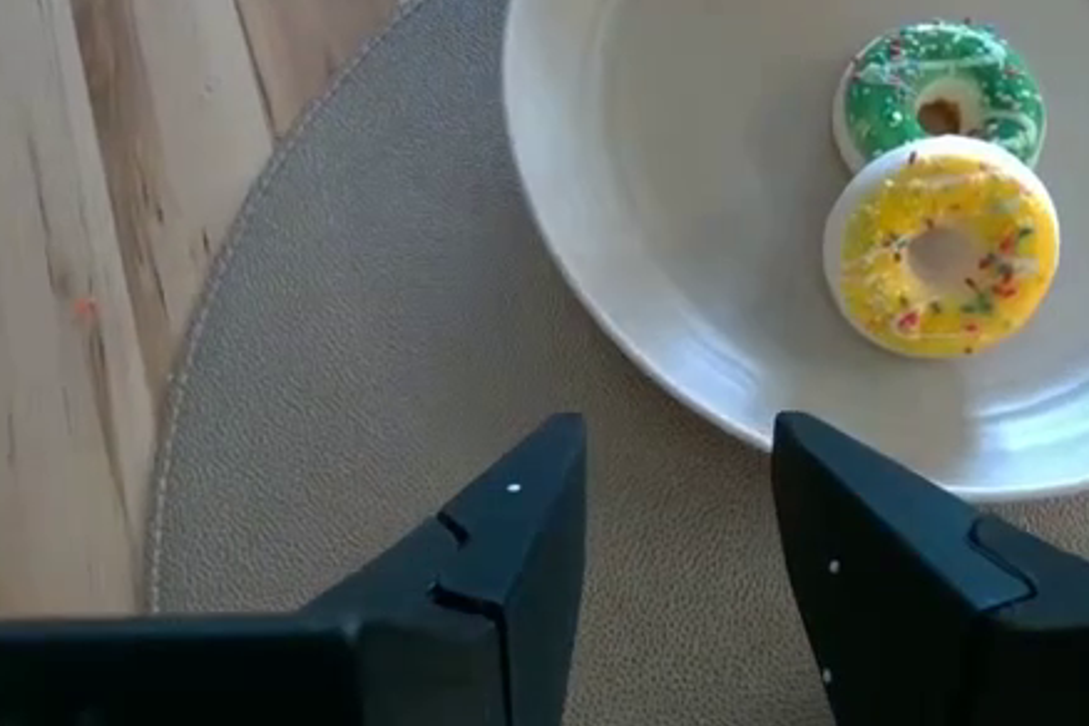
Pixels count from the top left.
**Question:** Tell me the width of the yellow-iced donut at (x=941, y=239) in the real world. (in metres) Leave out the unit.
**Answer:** 0.046

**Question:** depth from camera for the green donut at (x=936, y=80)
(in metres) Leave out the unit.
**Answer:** 0.189

